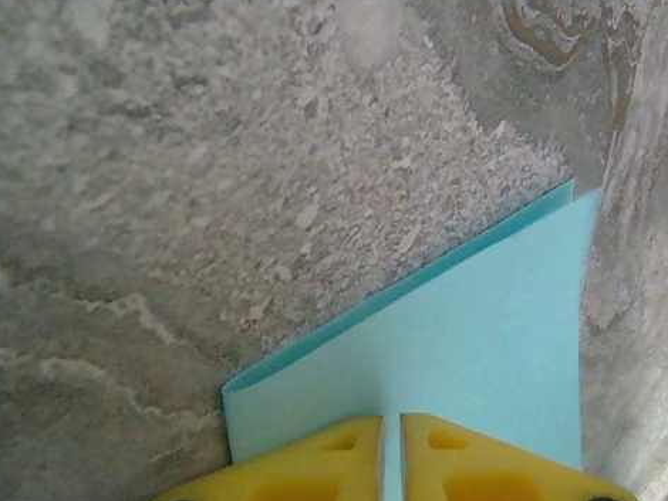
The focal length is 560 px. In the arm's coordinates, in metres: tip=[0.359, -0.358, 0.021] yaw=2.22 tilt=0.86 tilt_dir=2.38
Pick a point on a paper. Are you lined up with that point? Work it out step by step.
Paper: pixel (469, 344)
Where the gripper would land if lowered straight down: (369, 433)
Error right in the picture: about 0.029 m
Error up in the picture: about 0.005 m
Picture right, in the arm's axes = (cos(yaw), sin(yaw)) = (cos(2.22), sin(2.22)) = (-0.605, 0.797)
Picture up, in the arm's axes = (-sin(yaw), cos(yaw)) = (-0.797, -0.605)
Move = error right * picture right + error up * picture up = 0.029 * (-0.605, 0.797) + 0.005 * (-0.797, -0.605) = (-0.022, 0.020) m
Target = tip + move = (0.359, -0.358) + (-0.022, 0.020) = (0.337, -0.338) m
Length of the move = sqrt((-0.022)^2 + 0.020^2) = 0.030 m
Lined up (within 0.02 m)? 0.030 >= 0.02, so no
